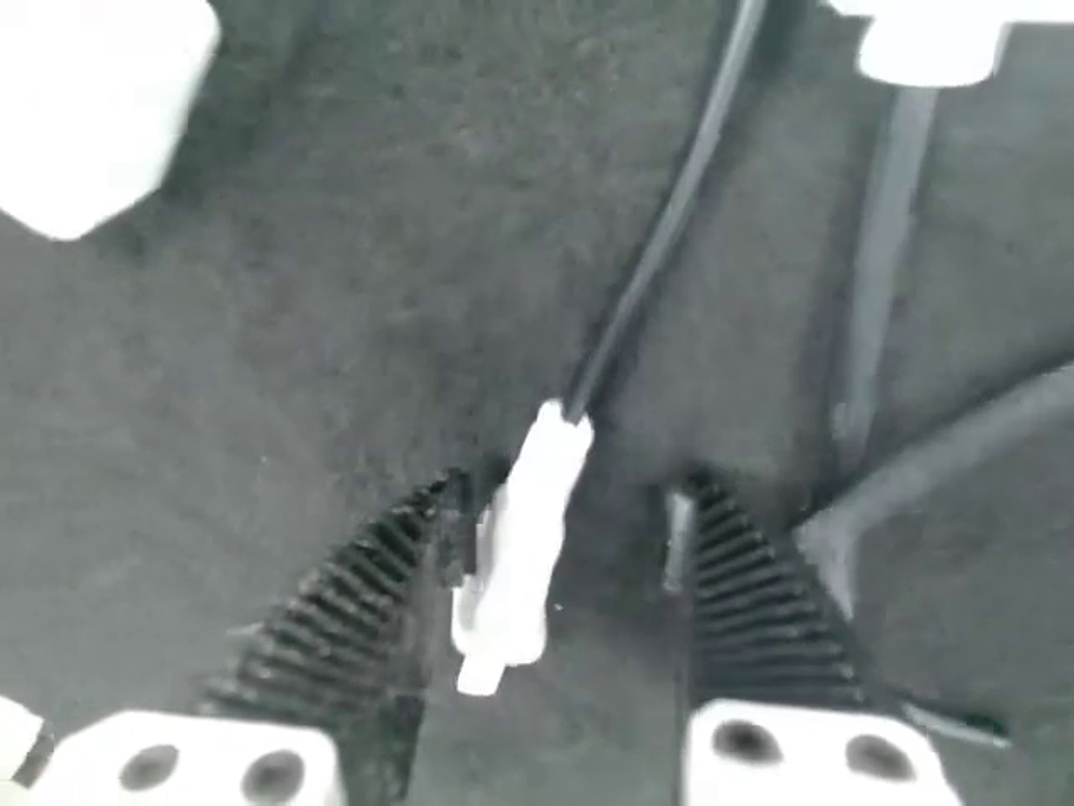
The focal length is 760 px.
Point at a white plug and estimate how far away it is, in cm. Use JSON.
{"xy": [497, 605], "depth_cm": 12.6}
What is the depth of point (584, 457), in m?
0.124
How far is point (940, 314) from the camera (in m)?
0.106
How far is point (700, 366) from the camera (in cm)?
11.4
